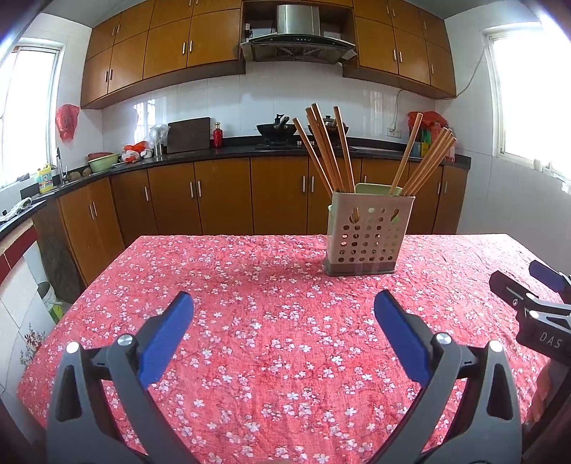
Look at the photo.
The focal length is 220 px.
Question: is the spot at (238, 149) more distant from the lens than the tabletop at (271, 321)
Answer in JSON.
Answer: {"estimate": true}

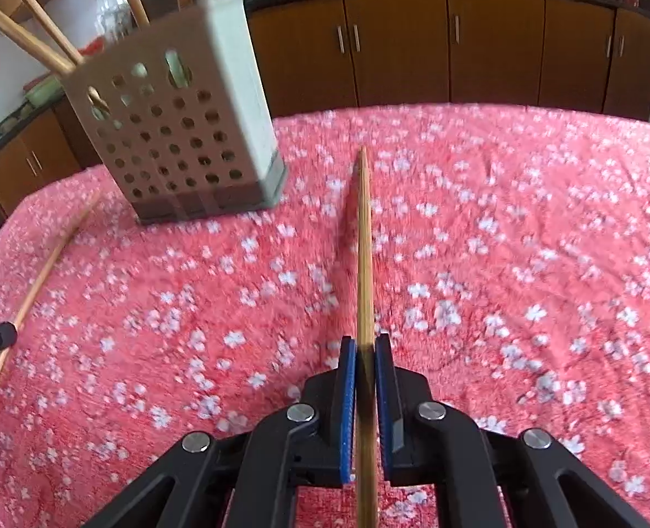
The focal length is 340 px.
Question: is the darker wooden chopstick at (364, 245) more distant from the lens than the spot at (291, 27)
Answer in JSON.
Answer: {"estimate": false}

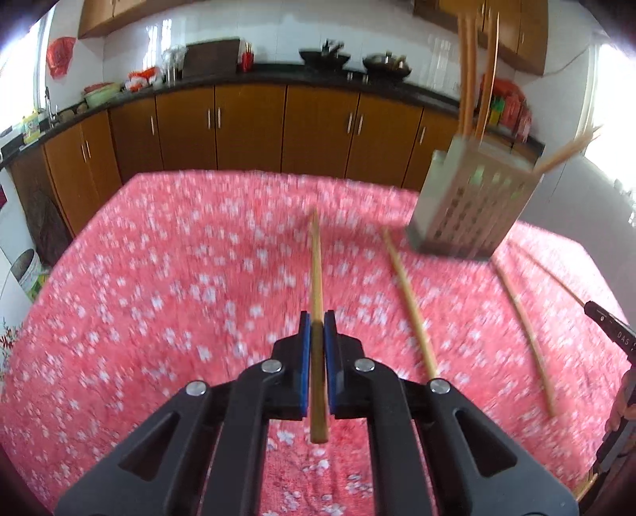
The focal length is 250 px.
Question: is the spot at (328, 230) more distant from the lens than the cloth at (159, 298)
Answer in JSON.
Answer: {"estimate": true}

